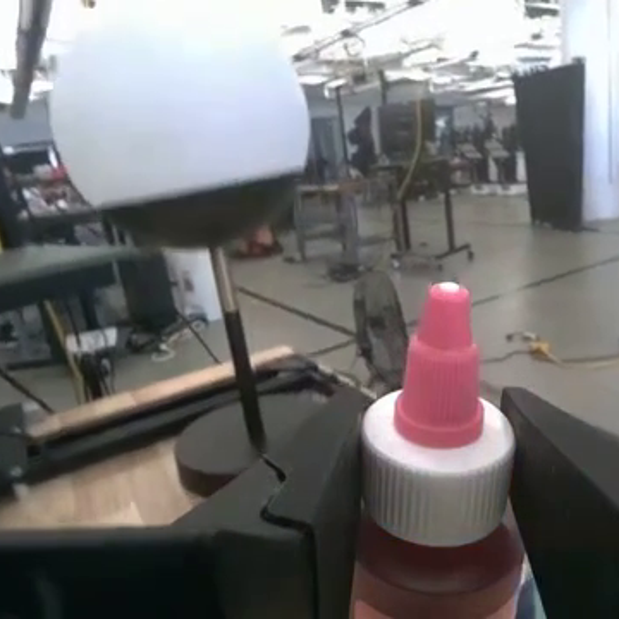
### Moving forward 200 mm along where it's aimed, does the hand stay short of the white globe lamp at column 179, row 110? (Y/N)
Y

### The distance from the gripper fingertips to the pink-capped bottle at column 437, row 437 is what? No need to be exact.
approx. 2 cm

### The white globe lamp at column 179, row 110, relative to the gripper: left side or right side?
left

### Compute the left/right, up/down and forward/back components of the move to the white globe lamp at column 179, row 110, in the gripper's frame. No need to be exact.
left: 15 cm, up: 5 cm and forward: 31 cm

